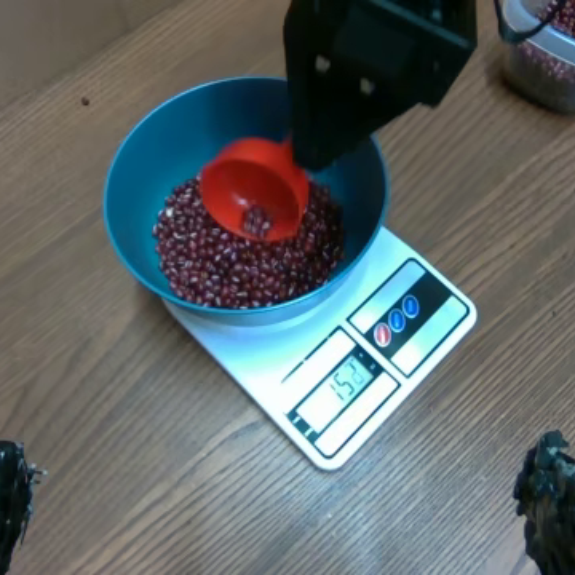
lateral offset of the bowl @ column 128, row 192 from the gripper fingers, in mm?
I'd say 96mm to the left.
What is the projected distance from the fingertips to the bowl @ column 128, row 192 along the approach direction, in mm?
249mm in the pointing direction.
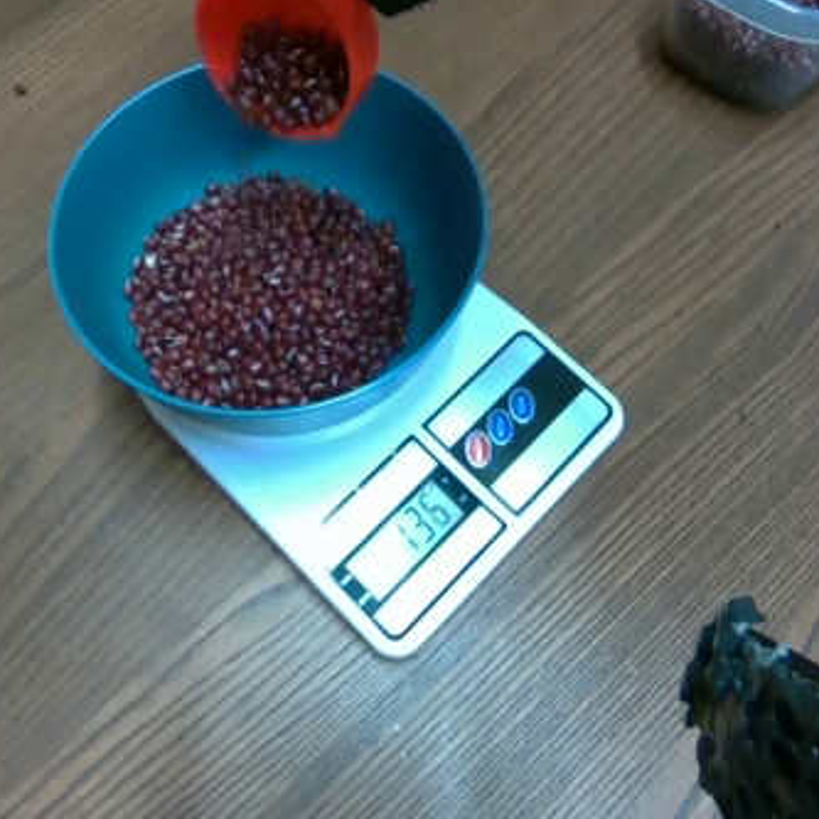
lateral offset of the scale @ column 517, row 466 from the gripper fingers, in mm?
I'd say 83mm to the right.
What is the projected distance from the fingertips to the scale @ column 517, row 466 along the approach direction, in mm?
220mm in the pointing direction.
